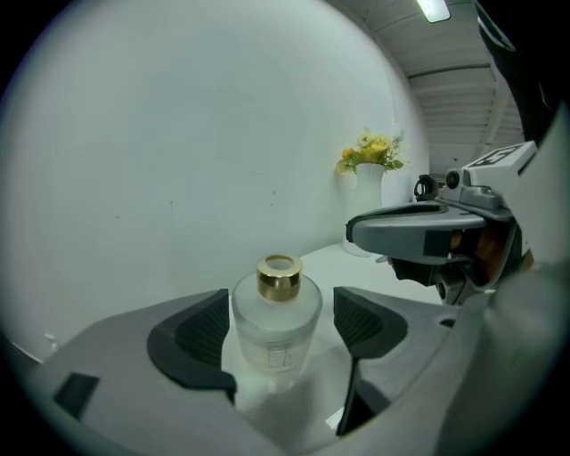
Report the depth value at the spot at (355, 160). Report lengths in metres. Depth: 0.302m.
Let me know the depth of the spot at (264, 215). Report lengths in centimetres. About 29.9cm.
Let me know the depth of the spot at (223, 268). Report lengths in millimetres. About 275mm.
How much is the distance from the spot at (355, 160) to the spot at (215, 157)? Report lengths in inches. Somewhere around 12.8in.
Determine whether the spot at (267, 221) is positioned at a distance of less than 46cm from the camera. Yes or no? yes
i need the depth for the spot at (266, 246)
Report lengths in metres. 0.318m, roughly.
